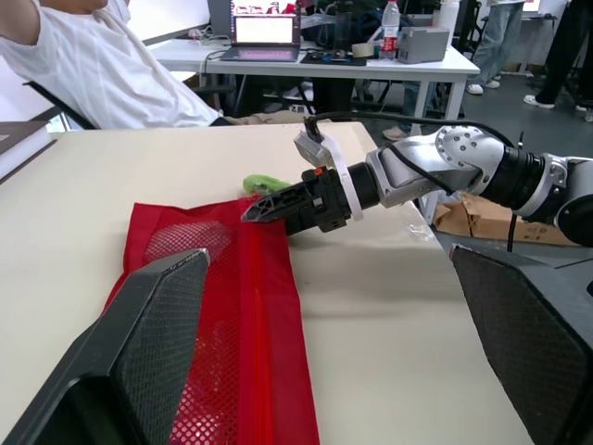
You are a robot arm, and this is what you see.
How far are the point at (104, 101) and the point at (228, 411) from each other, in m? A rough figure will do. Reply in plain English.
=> A string stretched from the point at (104, 101) to the point at (228, 411) would measure 0.93 meters.
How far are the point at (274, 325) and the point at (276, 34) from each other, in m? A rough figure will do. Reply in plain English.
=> A string stretched from the point at (274, 325) to the point at (276, 34) would measure 1.37 meters.
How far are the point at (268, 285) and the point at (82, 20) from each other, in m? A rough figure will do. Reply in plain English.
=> A string stretched from the point at (268, 285) to the point at (82, 20) would measure 0.94 meters.
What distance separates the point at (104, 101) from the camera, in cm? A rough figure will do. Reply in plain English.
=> The camera is separated from the point at (104, 101) by 92 centimeters.
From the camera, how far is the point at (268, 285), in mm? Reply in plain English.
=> Relative to the camera, the point at (268, 285) sits at a depth of 325 millimeters.
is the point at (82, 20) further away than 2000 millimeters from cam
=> nope
